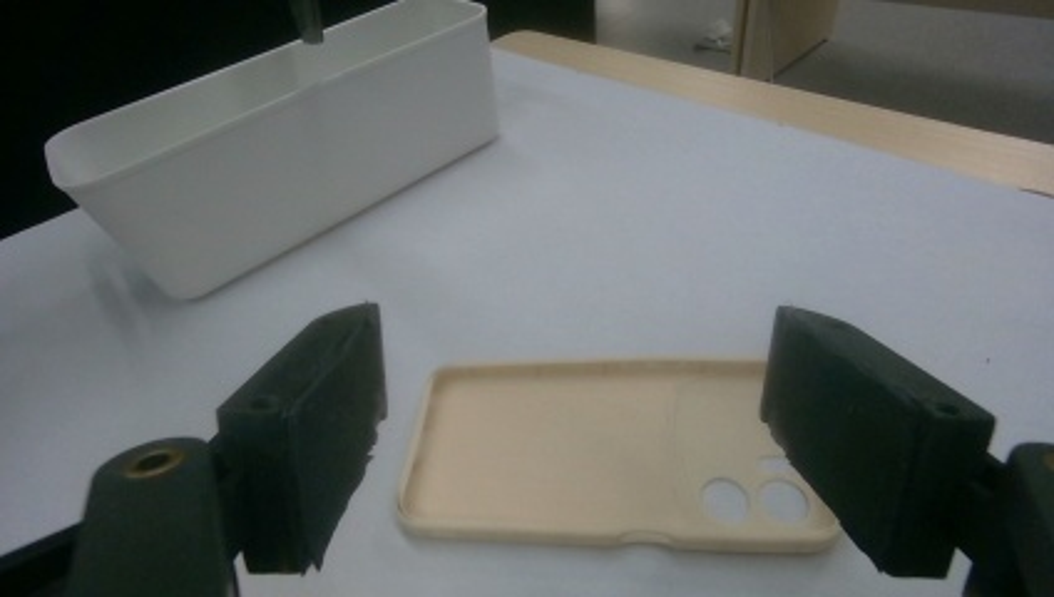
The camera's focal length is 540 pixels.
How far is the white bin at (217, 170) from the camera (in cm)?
33.2
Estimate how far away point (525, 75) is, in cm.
51.1
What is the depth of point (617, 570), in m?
0.19
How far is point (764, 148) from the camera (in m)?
0.37
